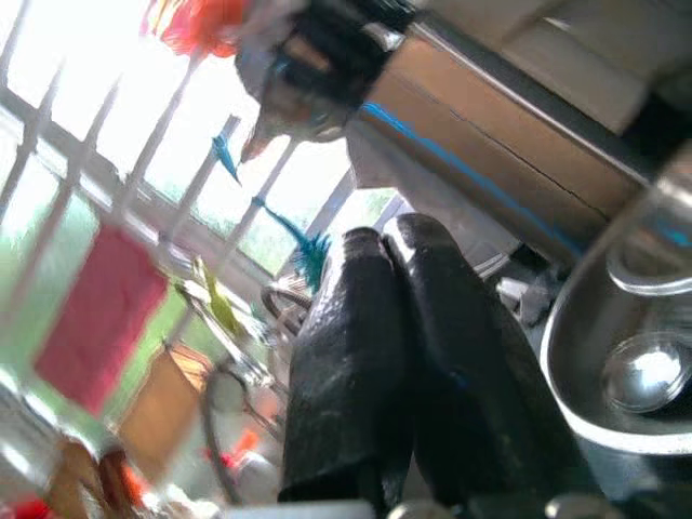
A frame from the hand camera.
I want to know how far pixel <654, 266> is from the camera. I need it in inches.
About 7.9 in from the camera.
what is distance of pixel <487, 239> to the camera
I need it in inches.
The camera is 17.2 in from pixel <487, 239>.
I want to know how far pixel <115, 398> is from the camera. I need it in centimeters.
Looks like 81.2 cm.
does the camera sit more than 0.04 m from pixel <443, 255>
yes
